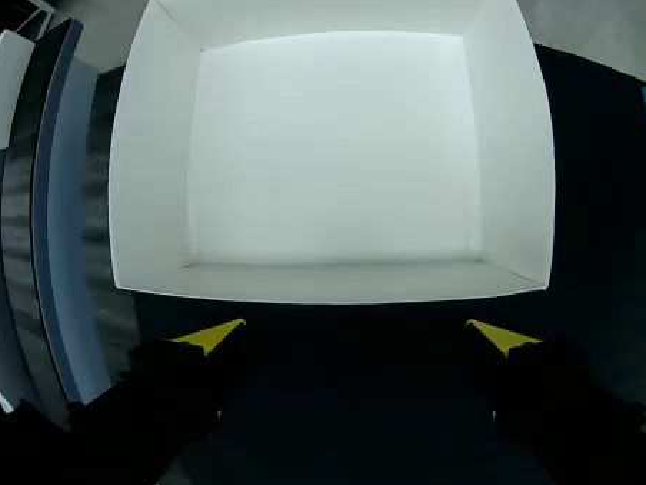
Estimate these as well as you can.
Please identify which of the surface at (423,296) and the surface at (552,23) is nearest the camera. surface at (423,296)
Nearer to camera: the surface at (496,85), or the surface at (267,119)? surface at (496,85)
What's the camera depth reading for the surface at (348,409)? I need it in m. 0.371
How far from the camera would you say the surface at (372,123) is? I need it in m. 0.330
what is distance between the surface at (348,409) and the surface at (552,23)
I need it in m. 0.638
